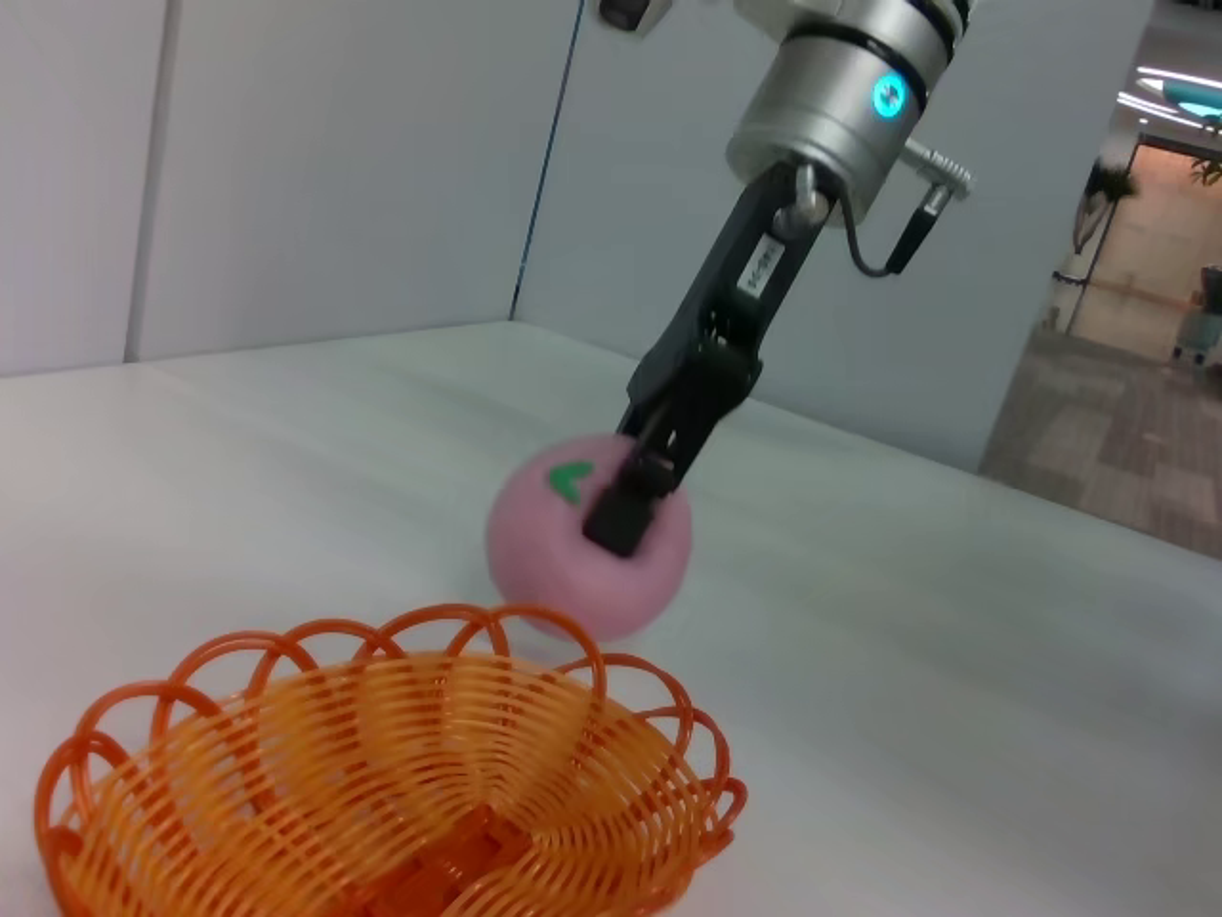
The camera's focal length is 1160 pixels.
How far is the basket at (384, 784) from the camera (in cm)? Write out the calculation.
Actual size ≈ 15.9 cm
Edge pixels: (48, 760), (730, 760)
Apparent size = 730 - 48 = 682 px
Distance = focal length · actual size / apparent size = 1160 · 15.9 / 682 = 27.0 cm
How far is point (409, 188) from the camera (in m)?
0.705
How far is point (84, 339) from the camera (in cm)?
54.2
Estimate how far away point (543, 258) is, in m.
0.853
